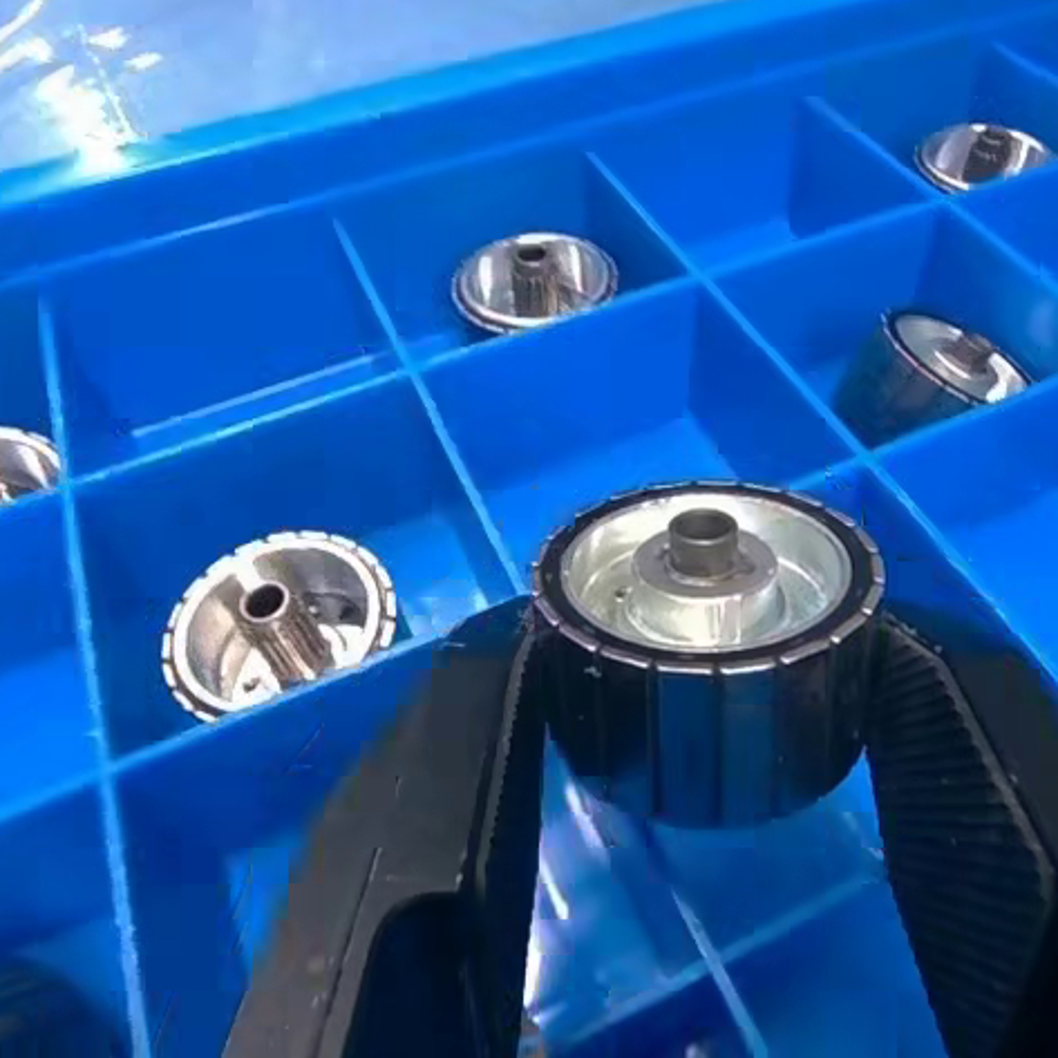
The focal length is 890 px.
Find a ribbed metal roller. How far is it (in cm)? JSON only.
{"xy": [707, 609], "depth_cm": 8.4}
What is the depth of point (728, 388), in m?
0.167
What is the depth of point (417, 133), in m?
0.165
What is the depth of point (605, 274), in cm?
18.0
